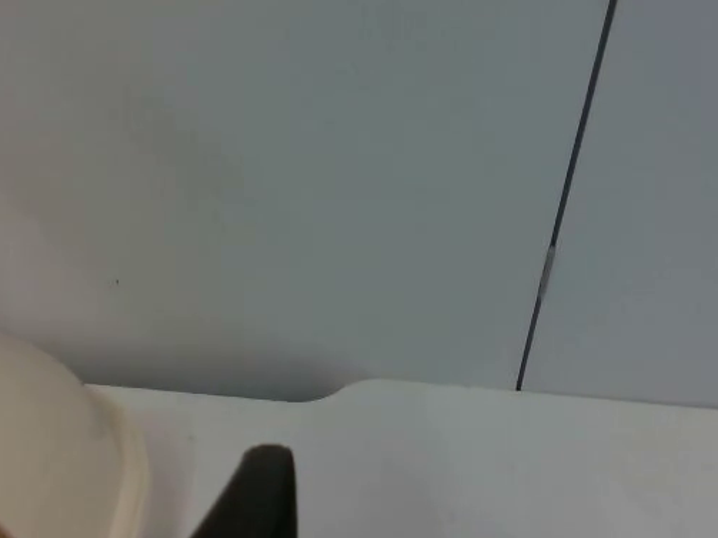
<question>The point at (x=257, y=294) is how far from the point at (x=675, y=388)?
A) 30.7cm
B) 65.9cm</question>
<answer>A</answer>
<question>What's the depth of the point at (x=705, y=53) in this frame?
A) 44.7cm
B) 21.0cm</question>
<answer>A</answer>
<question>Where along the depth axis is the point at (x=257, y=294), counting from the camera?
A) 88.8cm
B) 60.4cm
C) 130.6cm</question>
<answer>B</answer>
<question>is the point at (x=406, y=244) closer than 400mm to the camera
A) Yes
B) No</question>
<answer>B</answer>
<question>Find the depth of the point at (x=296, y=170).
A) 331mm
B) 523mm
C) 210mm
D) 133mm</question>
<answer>B</answer>
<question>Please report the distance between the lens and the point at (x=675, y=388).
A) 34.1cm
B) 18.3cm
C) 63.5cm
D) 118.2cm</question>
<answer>C</answer>
